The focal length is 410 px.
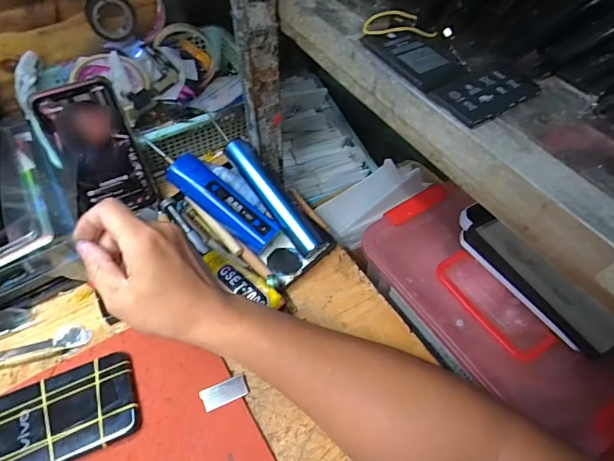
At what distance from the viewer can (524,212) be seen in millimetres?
227

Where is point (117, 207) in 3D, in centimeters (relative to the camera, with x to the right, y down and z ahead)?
(-14.6, -1.8, 32.0)

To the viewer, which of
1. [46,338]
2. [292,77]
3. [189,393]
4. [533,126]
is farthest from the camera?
[292,77]

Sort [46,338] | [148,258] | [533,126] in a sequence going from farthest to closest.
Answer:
[46,338]
[148,258]
[533,126]

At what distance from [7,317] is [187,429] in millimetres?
214

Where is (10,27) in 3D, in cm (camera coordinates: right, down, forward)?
(-33.7, -23.1, 47.0)

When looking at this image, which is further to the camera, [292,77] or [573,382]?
[292,77]

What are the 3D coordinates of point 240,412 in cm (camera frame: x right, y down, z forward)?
(-5.8, 15.7, 35.8)

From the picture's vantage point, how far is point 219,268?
0.405m

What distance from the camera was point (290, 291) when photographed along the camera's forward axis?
433 millimetres

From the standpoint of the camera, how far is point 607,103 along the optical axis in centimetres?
23.2

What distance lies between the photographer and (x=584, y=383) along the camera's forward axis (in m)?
0.390

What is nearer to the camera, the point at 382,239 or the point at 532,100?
the point at 532,100

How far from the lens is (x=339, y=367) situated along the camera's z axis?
31.5cm

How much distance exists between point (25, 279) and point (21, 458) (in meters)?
0.154

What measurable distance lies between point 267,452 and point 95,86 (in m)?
0.368

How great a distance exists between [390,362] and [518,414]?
0.102 m

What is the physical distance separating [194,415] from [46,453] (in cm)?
11.7

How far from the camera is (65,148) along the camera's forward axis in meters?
0.414

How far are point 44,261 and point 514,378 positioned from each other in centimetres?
48.9

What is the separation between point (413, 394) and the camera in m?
0.312

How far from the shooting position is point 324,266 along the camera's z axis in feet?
1.473

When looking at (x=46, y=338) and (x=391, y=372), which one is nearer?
(x=391, y=372)
